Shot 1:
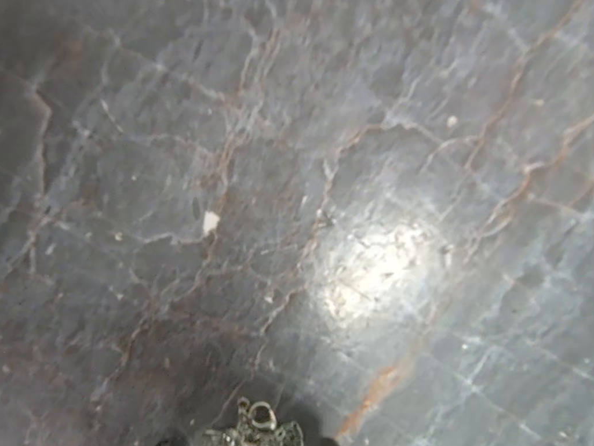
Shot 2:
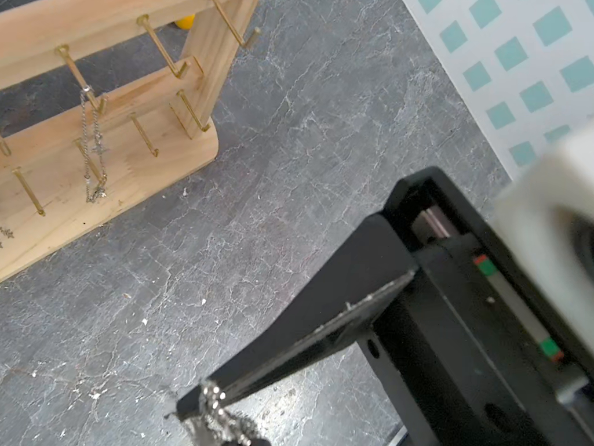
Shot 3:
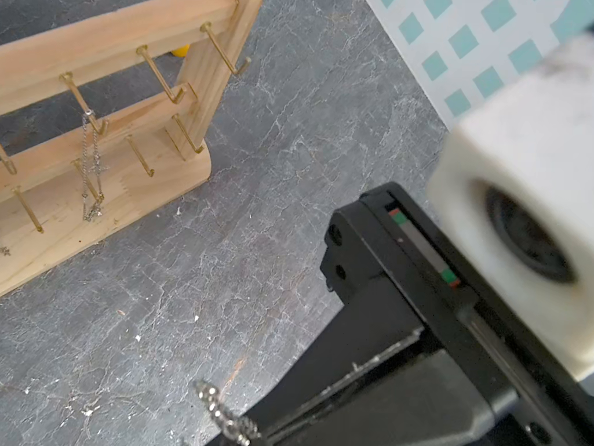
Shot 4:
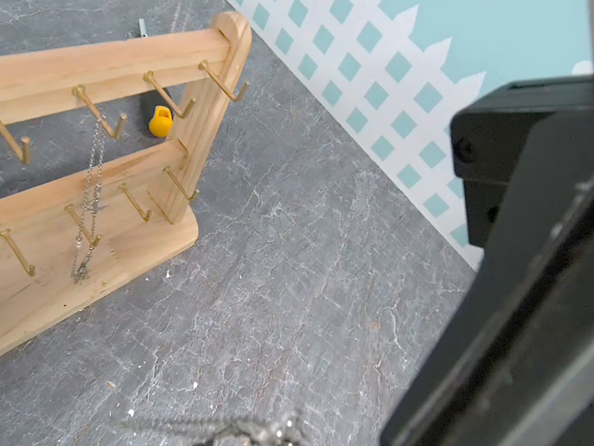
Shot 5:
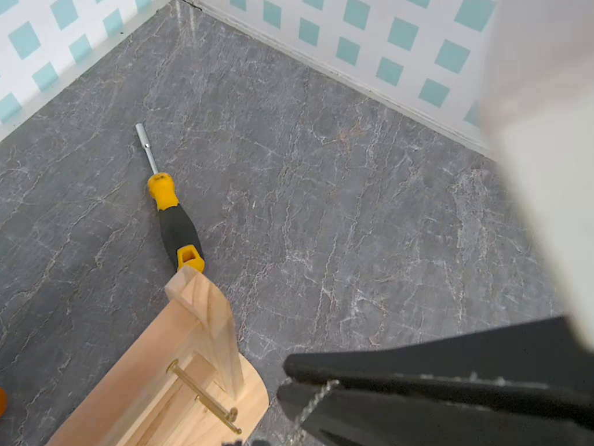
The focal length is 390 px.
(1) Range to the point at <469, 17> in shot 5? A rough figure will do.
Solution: about 0.44 metres
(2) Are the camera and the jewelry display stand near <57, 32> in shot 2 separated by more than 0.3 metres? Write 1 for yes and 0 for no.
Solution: 0
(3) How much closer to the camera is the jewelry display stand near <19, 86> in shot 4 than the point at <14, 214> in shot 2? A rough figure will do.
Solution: 0.12 metres
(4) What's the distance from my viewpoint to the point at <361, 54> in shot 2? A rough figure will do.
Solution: about 0.49 metres
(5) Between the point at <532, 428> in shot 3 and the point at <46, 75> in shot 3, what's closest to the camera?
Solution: the point at <532, 428> in shot 3
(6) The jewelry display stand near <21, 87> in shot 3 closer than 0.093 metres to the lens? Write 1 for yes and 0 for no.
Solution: 0
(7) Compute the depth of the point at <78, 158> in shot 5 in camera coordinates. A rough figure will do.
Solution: about 0.40 metres
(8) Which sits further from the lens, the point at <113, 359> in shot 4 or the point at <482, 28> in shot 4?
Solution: the point at <482, 28> in shot 4
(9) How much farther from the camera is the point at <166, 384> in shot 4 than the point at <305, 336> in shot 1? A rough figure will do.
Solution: 0.20 metres
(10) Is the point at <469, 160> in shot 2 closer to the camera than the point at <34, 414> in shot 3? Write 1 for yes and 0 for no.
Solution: 0
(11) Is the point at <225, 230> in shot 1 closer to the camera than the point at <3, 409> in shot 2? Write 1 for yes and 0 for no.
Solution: 1
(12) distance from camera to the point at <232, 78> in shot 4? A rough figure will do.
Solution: about 0.26 metres
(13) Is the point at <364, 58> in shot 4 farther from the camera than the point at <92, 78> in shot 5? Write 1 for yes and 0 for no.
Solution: 1
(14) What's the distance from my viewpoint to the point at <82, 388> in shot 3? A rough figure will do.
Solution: about 0.28 metres
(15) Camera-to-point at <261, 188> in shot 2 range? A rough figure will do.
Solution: about 0.39 metres
